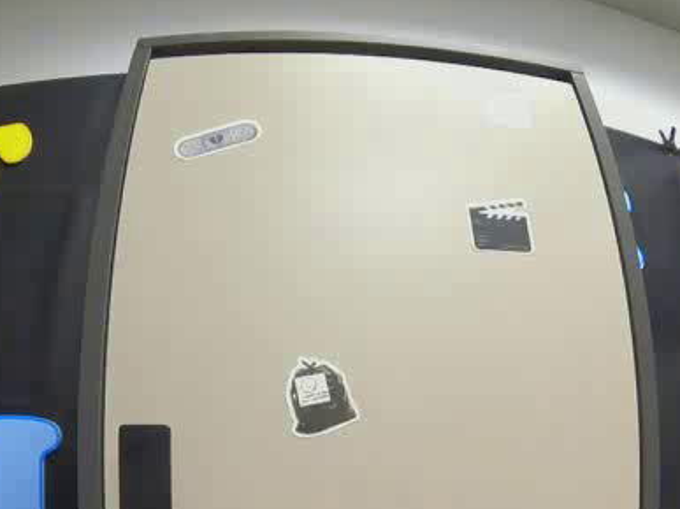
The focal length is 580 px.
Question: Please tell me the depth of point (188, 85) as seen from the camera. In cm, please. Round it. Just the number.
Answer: 42

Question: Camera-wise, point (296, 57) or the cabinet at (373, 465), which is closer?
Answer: cabinet at (373, 465)

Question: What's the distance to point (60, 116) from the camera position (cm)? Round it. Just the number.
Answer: 94

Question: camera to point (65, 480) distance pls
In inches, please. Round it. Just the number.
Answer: 26

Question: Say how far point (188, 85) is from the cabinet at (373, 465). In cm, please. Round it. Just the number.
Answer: 34

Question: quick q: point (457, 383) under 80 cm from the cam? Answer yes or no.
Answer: yes

